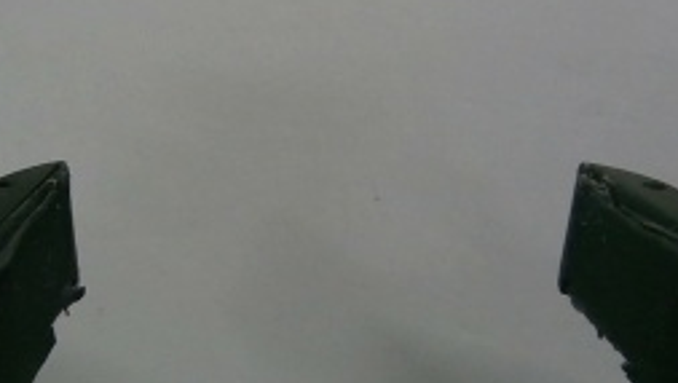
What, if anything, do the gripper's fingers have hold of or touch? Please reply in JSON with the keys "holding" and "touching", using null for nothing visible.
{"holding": null, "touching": null}
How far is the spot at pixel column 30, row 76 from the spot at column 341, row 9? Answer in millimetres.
102 millimetres
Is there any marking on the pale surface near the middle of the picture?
Yes, there is a tiny dark speck on the otherwise plain surface.
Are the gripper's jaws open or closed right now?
The gripper is open, with a wide gap between its two dark fingers.
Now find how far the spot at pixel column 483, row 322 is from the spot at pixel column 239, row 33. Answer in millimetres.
112 millimetres
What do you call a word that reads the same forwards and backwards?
A palindrome
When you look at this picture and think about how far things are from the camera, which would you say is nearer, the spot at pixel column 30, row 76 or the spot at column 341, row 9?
the spot at pixel column 30, row 76
